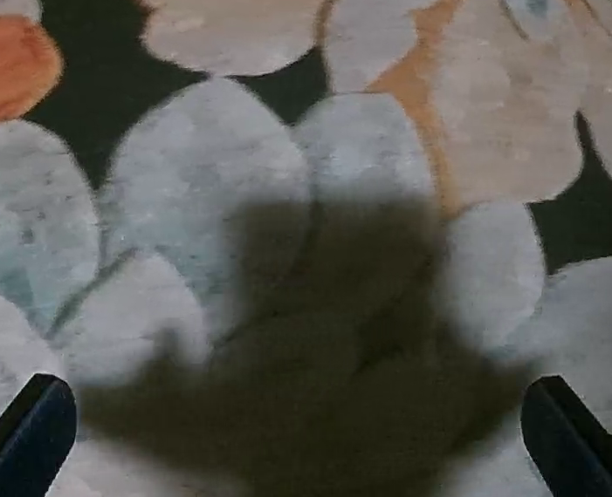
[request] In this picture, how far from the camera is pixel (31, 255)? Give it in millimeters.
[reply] Approximately 189 mm.
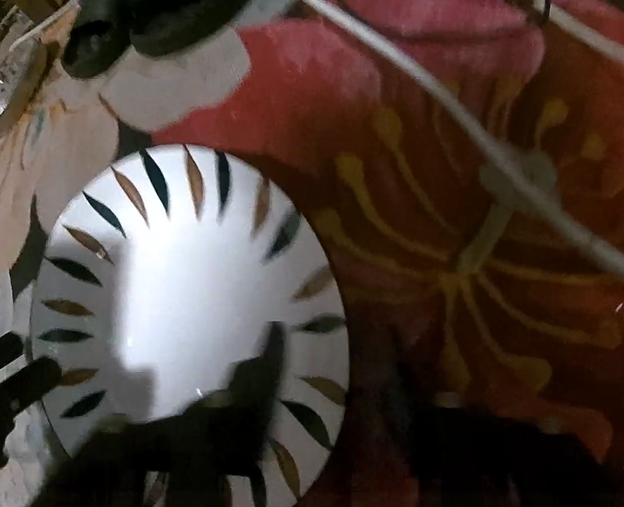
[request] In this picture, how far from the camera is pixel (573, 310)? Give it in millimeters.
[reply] Approximately 130 mm.
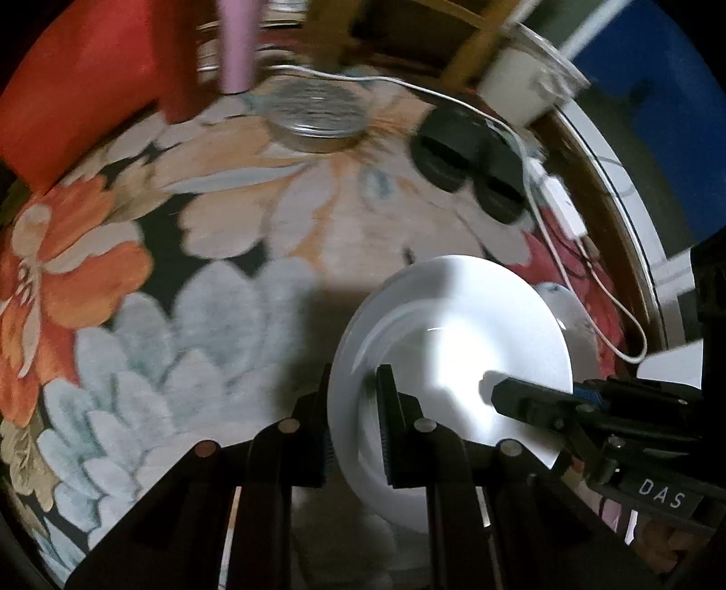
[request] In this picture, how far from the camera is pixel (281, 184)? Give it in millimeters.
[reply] Approximately 272 mm.
